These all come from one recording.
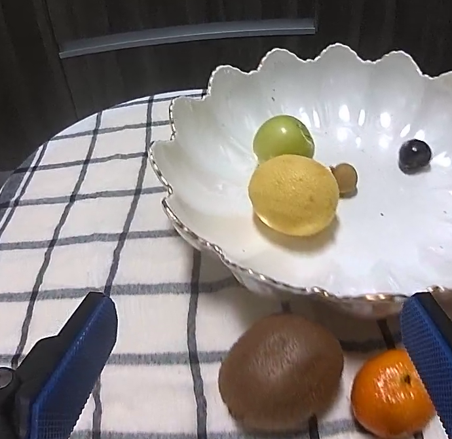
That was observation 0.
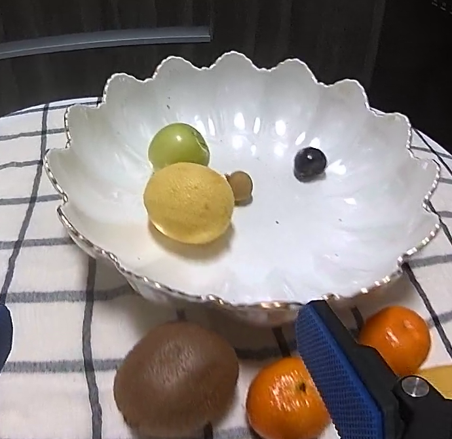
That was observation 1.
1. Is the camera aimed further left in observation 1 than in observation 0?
No.
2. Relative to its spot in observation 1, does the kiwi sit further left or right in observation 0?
Right.
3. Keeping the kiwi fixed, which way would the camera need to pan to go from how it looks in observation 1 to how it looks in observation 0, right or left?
Left.
